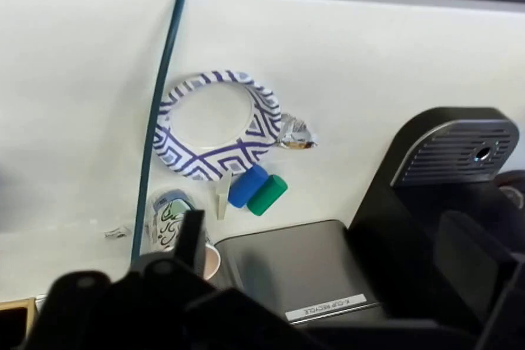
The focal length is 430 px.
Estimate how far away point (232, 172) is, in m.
0.539
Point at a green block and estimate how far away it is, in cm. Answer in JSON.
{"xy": [273, 189], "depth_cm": 60.6}
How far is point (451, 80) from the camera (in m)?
0.586
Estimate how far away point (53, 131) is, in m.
0.475
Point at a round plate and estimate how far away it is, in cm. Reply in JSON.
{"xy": [202, 162], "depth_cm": 53.5}
